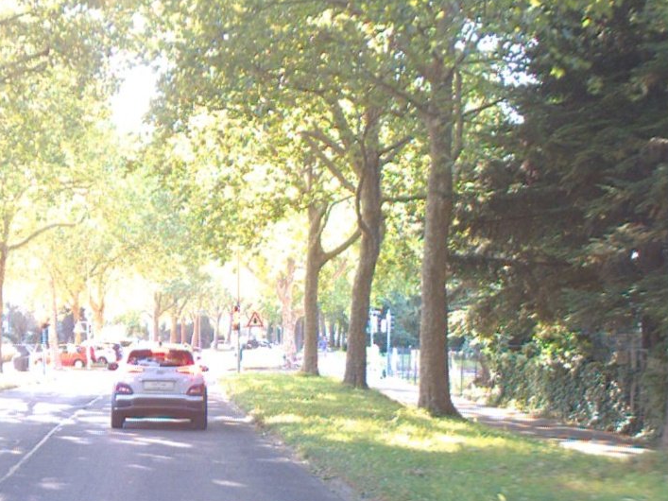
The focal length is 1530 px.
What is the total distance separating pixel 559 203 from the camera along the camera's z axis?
103ft

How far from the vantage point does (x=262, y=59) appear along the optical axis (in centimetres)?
3224

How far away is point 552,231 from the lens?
31348 millimetres

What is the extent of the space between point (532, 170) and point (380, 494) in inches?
900

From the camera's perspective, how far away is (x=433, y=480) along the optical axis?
15568 mm

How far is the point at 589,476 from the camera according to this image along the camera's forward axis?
50.4 ft

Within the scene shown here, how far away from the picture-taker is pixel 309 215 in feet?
203

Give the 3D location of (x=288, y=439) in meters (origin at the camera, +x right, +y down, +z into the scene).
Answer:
(-0.71, 2.82, 23.91)

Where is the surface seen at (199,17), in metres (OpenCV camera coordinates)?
(-2.80, -4.59, 31.85)

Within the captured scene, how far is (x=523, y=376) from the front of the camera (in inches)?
1839

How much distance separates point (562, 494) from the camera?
13069 millimetres

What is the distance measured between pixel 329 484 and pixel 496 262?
16198mm

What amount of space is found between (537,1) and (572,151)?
857cm

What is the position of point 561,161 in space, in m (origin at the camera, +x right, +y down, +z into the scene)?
(4.39, -1.63, 30.53)

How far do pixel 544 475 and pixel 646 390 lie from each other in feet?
60.9

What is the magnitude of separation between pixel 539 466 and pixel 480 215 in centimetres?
1685

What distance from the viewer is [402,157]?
5124 cm
